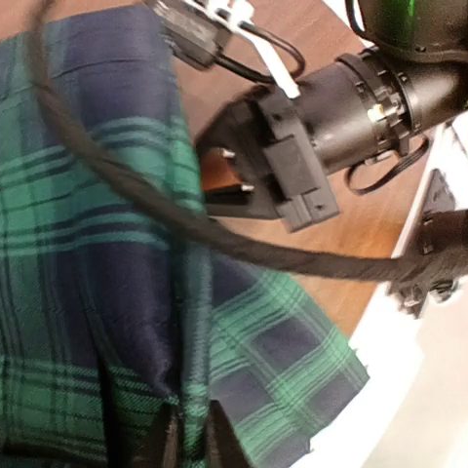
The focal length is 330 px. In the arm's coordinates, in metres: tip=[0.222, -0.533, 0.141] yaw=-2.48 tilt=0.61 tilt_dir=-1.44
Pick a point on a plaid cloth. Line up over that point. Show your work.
Plaid cloth: pixel (49, 312)
Where the gripper would land: (192, 413)
Offset right in the picture ≈ -0.047 m
Offset up in the picture ≈ 0.026 m
Picture right, in the arm's axes = (cos(yaw), sin(yaw)) = (cos(-2.48), sin(-2.48)) = (-0.789, -0.614)
Picture up, in the arm's axes = (-sin(yaw), cos(yaw)) = (0.614, -0.789)
Move = offset right × picture right + offset up × picture up = -0.047 × (-0.789, -0.614) + 0.026 × (0.614, -0.789) = (0.053, 0.008) m
Goal = tip + move = (0.222, -0.533) + (0.053, 0.008) = (0.275, -0.525) m
Distance to move = √(0.053² + 0.008²) = 0.054 m
Lined up before the move (within 0.02 m)? 0.054 ≥ 0.02, so no
